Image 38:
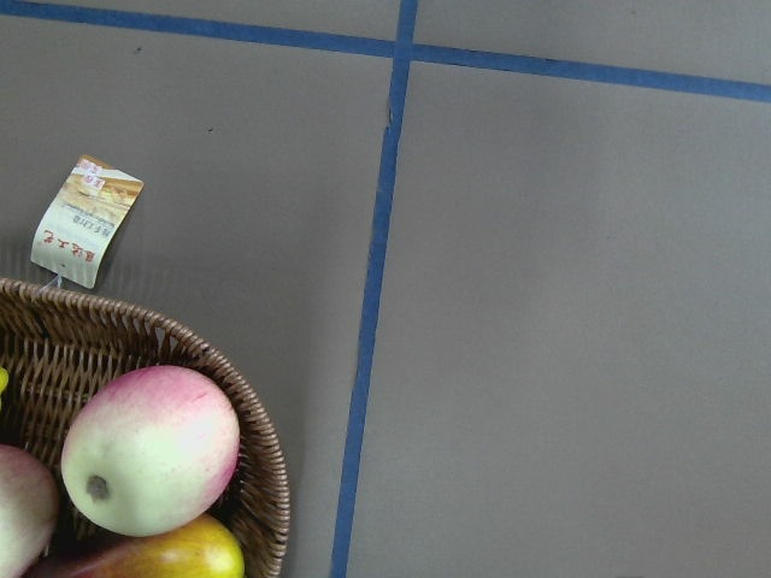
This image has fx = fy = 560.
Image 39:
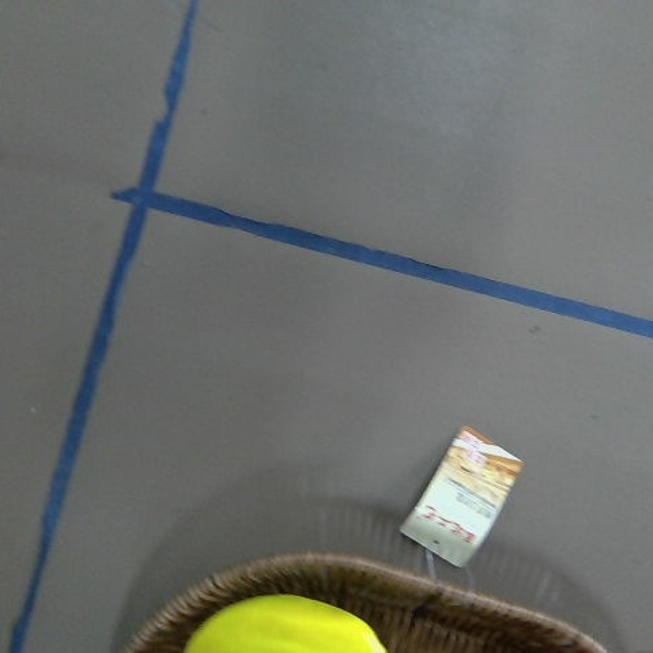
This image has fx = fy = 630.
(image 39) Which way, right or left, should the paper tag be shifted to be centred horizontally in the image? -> left
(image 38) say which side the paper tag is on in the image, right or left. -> left
